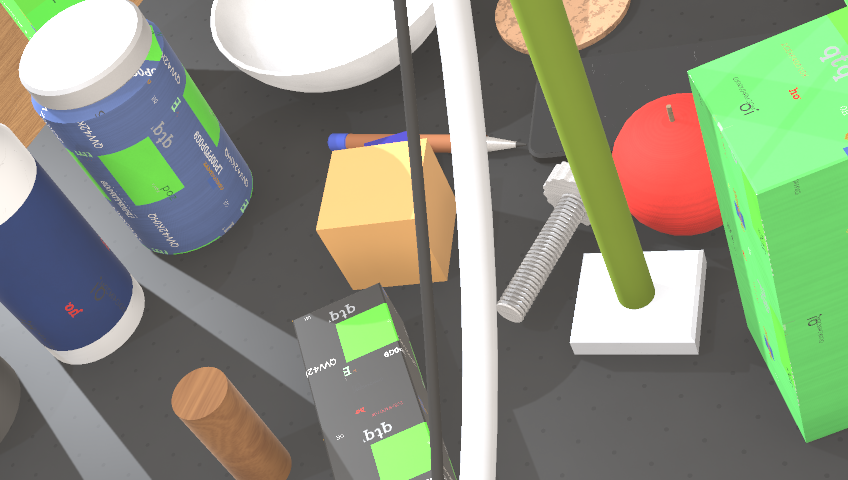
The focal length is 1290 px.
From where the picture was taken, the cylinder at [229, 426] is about 61 cm away.
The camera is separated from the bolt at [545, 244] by 67 cm.
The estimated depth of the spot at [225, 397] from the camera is 61 cm.
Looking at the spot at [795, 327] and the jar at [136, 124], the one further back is the jar at [136, 124].
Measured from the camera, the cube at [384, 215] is 67 cm away.
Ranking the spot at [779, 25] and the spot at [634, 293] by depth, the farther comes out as the spot at [779, 25].
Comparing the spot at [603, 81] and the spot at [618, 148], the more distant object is the spot at [603, 81].
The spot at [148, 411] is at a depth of 72 cm.
